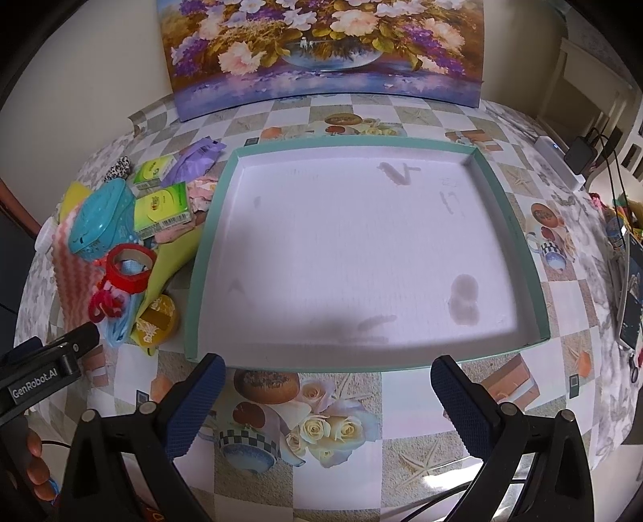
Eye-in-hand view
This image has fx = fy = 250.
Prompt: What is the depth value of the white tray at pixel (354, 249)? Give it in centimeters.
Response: About 21.2cm.

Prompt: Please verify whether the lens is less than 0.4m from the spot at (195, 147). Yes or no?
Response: Yes.

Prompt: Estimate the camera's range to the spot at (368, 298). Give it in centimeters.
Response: About 19.4cm.

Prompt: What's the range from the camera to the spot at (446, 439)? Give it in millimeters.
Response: About 147mm.

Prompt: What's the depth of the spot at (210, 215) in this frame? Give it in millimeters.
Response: About 207mm.

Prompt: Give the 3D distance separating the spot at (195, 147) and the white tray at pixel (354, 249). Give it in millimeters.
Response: About 243mm.

